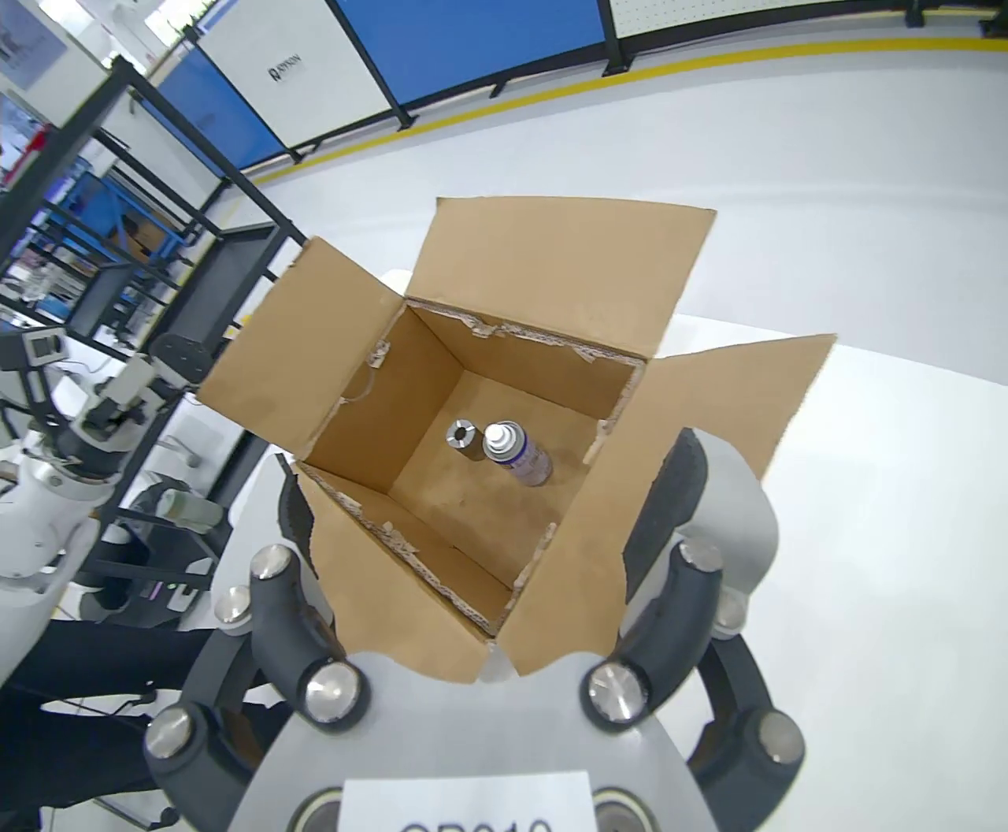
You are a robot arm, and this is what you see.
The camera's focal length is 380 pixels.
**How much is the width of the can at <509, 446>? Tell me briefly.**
Something like 38 mm.

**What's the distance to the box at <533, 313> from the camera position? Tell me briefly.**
Maybe 340 mm.

